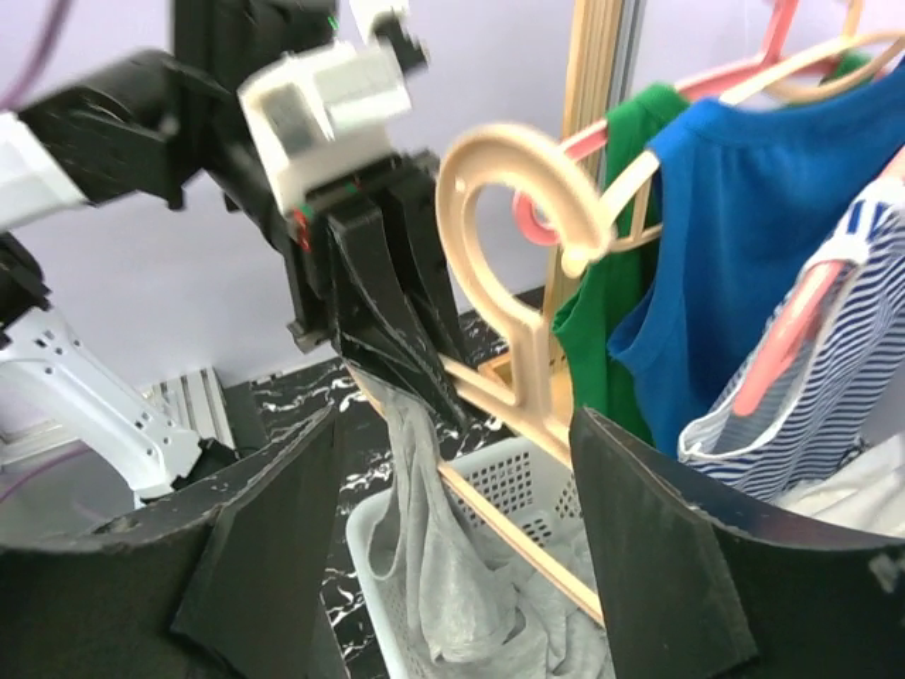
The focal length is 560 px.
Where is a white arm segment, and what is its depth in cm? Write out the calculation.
Pixel: (45, 361)
Edge pixels: (9, 327), (177, 476)
Size in the image = sqrt((177 - 9)**2 + (476 - 327)**2) = 225 px
True size ~ 18.5 cm
Depth = focal length * true size / size in the image = 560 * 18.5 / 225 = 46.0 cm
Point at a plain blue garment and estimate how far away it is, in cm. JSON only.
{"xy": [758, 184], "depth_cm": 39.5}
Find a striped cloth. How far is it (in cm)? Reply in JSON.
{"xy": [802, 432], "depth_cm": 38.8}
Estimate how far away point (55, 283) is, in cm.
69.3
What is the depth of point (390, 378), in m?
0.288
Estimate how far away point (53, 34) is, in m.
0.560
